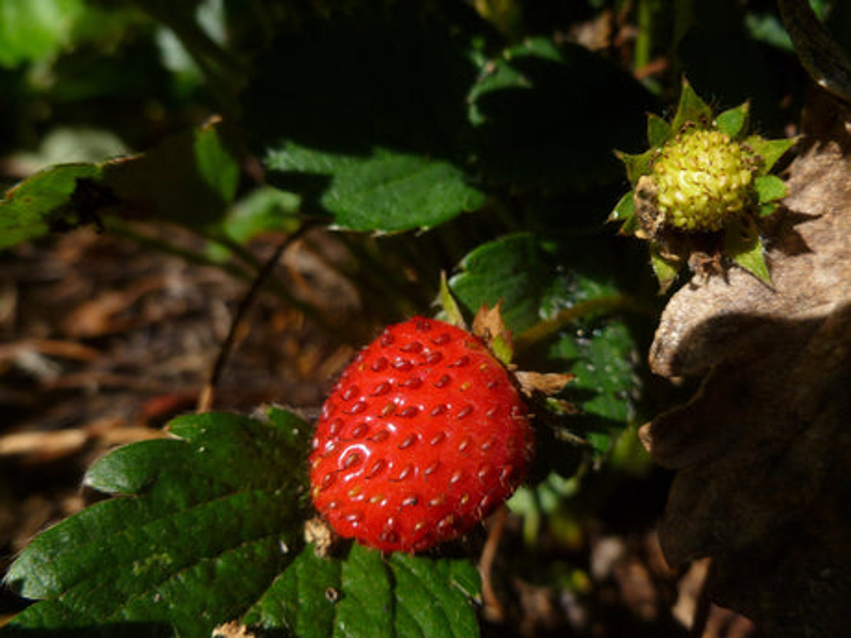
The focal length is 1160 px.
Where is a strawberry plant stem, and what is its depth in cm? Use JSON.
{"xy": [241, 317], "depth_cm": 14.8}
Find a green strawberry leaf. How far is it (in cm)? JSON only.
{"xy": [369, 119], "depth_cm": 13.2}
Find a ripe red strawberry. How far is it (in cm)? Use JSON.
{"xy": [419, 439], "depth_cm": 10.6}
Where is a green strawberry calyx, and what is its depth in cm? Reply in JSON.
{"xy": [702, 189], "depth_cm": 10.4}
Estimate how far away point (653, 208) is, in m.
0.106
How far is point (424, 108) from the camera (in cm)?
13.4
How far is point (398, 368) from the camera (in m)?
0.110
